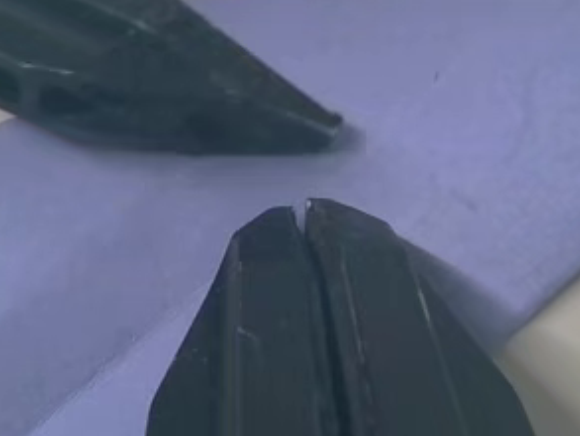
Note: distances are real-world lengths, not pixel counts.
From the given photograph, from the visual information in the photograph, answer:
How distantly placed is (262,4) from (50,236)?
2.02 inches

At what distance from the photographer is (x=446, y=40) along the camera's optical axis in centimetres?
11.1

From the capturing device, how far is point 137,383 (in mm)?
97

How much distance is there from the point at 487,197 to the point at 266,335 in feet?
0.127

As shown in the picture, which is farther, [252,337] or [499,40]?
[499,40]

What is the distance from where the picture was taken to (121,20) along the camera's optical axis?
0.090 metres

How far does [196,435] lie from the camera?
62 millimetres

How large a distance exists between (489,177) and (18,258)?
6.8cm

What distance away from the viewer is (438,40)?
111mm

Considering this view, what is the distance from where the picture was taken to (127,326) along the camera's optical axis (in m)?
0.103

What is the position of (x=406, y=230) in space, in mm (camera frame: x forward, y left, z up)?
(97, -14, -1)

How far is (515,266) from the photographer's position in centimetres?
9.0

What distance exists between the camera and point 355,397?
0.211ft

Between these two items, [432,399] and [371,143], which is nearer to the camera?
[432,399]

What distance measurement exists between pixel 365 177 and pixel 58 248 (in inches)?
1.80

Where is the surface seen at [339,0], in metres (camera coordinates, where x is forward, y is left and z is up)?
(0.123, -0.008, 0.035)

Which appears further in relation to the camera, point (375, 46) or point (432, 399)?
point (375, 46)

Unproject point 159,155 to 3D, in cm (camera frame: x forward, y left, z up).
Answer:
(10.7, 1.8, 0.9)

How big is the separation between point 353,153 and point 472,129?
16 mm

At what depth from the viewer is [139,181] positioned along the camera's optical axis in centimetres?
10.8

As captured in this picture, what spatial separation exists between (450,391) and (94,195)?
63mm
